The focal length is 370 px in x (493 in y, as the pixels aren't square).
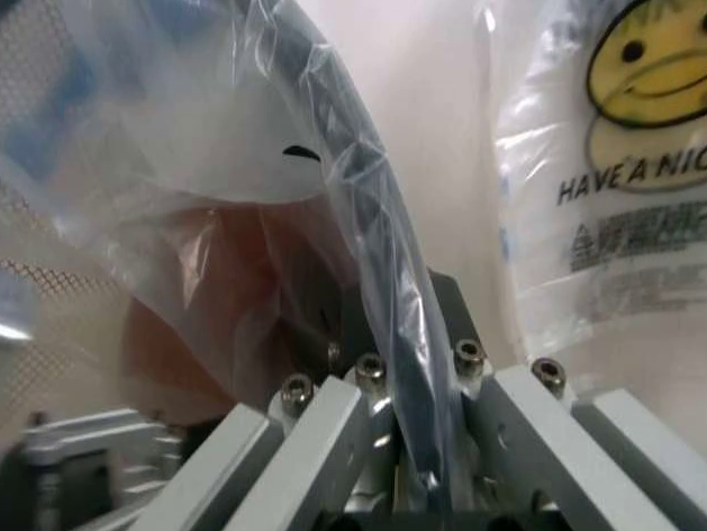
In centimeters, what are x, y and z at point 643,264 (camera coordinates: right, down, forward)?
(27.2, 0.0, 34.0)

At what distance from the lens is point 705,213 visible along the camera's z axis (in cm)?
30.8

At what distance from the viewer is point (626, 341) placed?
1.182 feet

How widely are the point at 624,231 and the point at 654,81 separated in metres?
0.098

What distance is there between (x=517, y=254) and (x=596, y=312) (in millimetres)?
93

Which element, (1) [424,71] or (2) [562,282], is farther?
(1) [424,71]

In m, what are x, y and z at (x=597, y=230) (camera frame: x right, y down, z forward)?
(0.231, -0.025, 0.344)

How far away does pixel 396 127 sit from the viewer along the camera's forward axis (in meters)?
0.463

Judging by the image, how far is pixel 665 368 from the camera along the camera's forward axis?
35.4 centimetres

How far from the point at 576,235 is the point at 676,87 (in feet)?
0.374

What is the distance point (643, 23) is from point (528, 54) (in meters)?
0.093

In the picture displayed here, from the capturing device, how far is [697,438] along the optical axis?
1.168ft

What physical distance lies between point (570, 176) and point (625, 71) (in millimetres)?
76

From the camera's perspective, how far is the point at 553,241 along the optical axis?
1.132 ft

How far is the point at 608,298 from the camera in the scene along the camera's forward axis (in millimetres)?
353

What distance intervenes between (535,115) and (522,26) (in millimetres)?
58

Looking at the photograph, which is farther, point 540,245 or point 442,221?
point 442,221

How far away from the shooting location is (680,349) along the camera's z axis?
343 mm

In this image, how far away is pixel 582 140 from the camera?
333 mm

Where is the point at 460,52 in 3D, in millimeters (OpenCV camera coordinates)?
(118, -176, 403)
